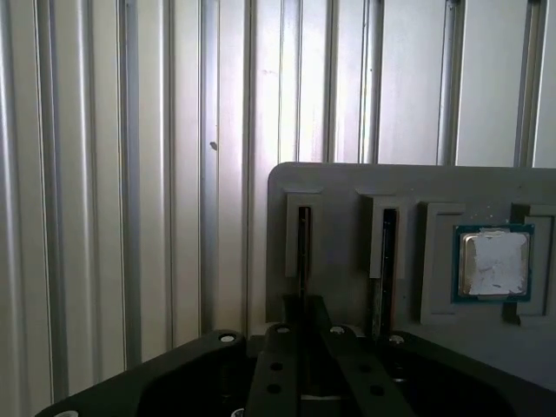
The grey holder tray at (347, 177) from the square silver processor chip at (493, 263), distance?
Looks like 3.0 in.
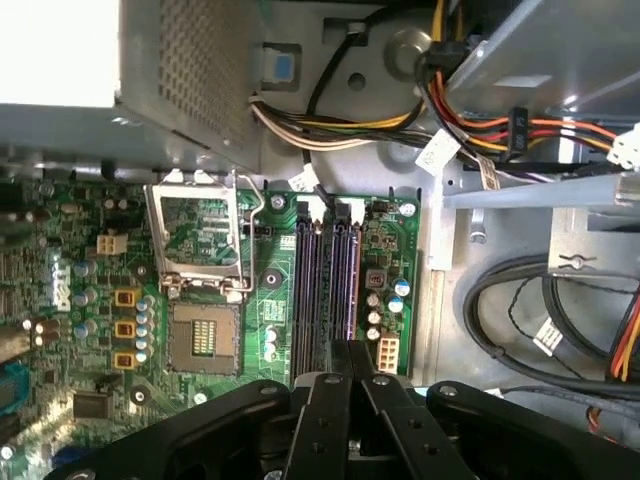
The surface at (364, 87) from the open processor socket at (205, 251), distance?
Looks like 5.1 in.
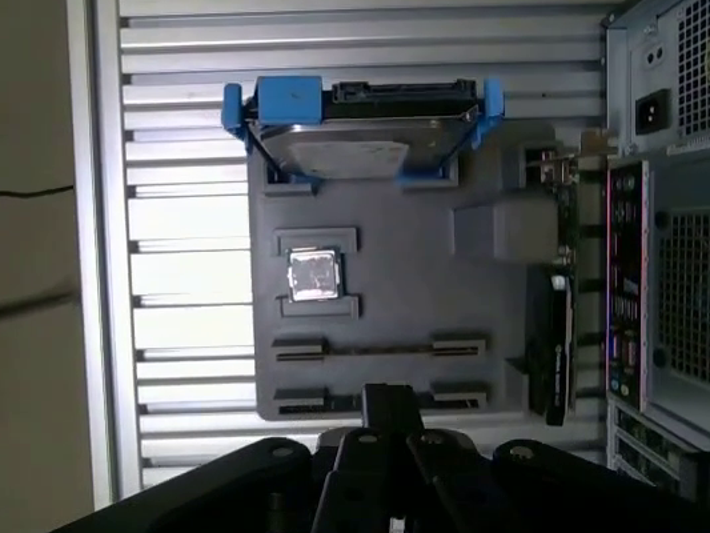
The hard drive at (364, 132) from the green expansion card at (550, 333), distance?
Looks like 6.4 in.
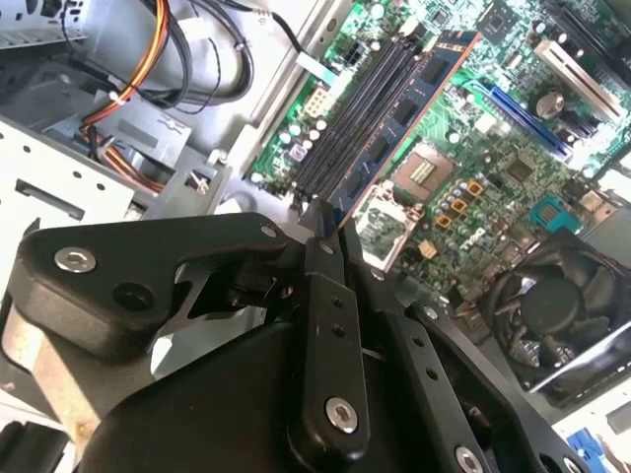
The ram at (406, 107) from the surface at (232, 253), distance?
Looks like 3.4 in.
